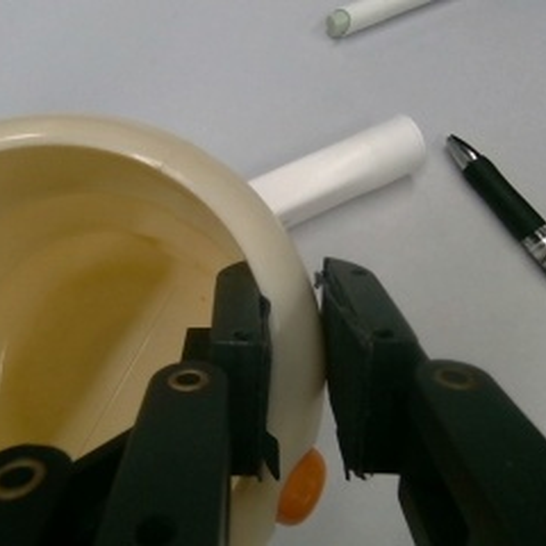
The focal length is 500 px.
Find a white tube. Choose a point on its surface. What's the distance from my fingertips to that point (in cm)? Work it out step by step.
Where the fingertips would meet: at (281, 305), depth ≈ 11.4 cm
White tube: at (381, 153), depth ≈ 19.3 cm
Ahead = object depth - fingertip depth = 19.3 - 11.4 = 7.9 cm
Right of the fingertips ≈ 4.6 cm
Down from the fingertips ≈ -5.4 cm
Straight-line distance = √(ahead² + right² + down²) = √(7.9² + 4.6² + (-5.4)²) = 10.6 cm
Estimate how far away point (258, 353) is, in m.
0.07
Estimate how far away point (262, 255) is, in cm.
9.3
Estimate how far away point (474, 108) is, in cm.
22.7
